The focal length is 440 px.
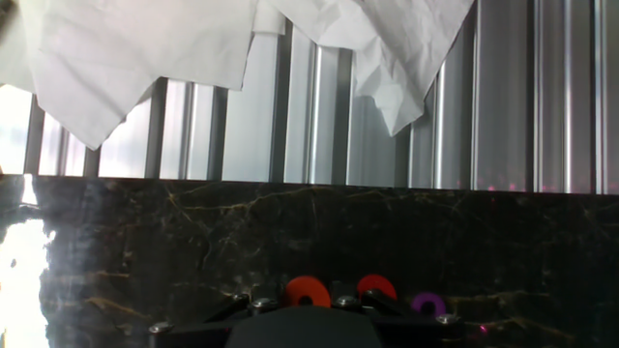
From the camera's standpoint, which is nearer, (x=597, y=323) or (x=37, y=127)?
(x=597, y=323)

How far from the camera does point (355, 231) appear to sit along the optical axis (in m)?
0.270

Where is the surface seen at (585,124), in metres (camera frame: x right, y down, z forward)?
(0.170, -0.029, 0.273)

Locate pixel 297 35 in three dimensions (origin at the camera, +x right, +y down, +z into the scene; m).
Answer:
(-0.010, -0.088, 0.284)

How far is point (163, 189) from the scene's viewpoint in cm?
27.6

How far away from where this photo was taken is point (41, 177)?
279 millimetres

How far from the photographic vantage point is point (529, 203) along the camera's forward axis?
0.879 ft

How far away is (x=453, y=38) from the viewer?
28.0cm

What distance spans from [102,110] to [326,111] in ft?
0.473

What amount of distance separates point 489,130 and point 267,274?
16.5 centimetres

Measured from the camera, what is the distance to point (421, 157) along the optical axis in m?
0.274

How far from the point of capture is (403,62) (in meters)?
0.275

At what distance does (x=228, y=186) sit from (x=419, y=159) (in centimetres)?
12.1

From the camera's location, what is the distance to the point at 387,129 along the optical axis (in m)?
0.277

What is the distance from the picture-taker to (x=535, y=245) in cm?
26.5

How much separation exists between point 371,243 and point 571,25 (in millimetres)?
189

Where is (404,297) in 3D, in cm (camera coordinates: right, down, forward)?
(5.6, 7.7, 26.5)

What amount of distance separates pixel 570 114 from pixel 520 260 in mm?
96

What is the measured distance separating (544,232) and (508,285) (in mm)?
39
